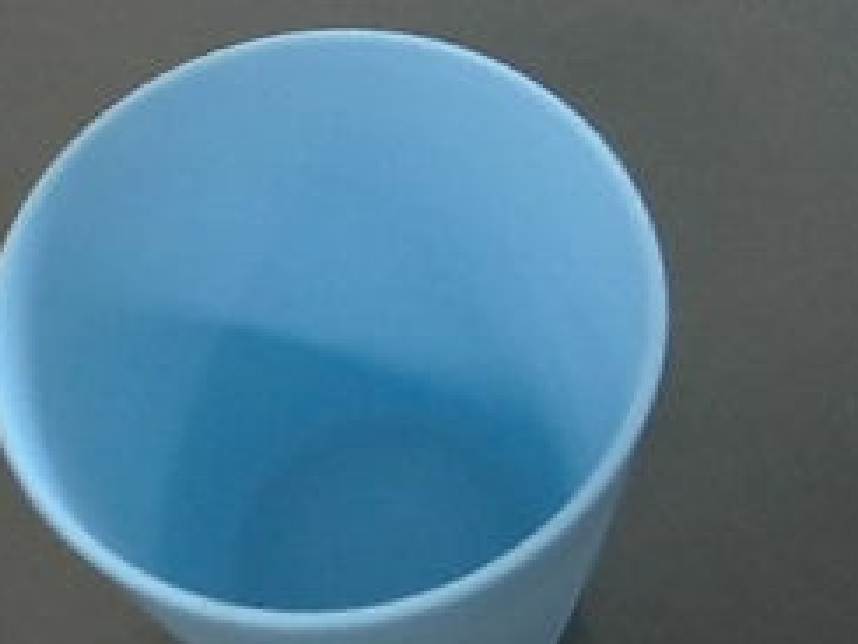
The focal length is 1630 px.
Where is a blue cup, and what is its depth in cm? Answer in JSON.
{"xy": [327, 323], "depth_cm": 24.2}
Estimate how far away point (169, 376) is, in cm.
23.1
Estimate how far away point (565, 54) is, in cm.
29.7
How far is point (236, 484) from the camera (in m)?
0.253
